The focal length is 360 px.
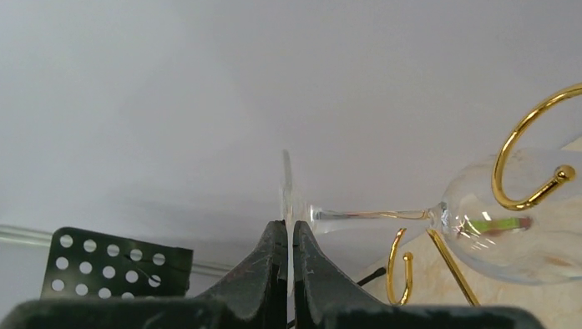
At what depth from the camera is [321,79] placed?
17.14 inches

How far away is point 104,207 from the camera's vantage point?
0.785m

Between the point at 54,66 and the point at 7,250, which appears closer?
the point at 54,66

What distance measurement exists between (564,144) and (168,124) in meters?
0.557

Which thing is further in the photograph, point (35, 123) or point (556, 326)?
point (35, 123)

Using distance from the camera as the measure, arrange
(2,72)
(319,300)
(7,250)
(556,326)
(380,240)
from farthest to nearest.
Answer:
(7,250)
(380,240)
(2,72)
(556,326)
(319,300)

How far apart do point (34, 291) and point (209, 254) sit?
41.5 centimetres

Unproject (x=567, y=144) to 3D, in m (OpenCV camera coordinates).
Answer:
(0.375, -0.028, 0.476)

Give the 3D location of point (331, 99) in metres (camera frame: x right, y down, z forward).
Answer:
(0.051, -0.082, 0.461)

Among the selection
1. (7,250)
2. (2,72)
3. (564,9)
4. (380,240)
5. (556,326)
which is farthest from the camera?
(7,250)

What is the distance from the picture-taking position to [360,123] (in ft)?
1.610

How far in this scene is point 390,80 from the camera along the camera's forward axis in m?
0.425

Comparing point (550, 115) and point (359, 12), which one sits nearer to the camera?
point (359, 12)

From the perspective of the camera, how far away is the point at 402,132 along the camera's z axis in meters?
0.496

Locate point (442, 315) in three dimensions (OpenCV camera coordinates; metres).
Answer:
(0.014, 0.014, 0.032)

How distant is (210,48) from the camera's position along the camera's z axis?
1.367 ft

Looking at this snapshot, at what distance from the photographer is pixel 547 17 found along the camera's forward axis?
1.114 ft

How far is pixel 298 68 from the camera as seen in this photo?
427 mm

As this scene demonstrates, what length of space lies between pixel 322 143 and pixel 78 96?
34.7cm

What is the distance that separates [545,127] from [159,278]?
673 mm

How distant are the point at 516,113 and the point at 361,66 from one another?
20.9 cm

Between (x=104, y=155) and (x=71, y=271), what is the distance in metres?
0.239

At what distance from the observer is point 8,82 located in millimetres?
497
